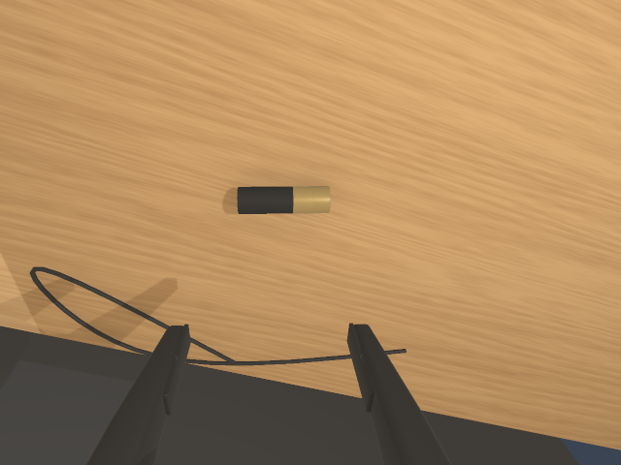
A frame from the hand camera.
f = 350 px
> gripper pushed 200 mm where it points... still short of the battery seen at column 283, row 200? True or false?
false
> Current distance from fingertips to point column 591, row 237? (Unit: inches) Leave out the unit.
12.9
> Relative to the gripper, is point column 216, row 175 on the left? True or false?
true
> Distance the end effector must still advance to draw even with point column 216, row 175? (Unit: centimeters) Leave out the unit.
16.0
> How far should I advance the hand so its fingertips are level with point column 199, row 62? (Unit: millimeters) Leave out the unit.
158
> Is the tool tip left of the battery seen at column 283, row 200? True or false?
true
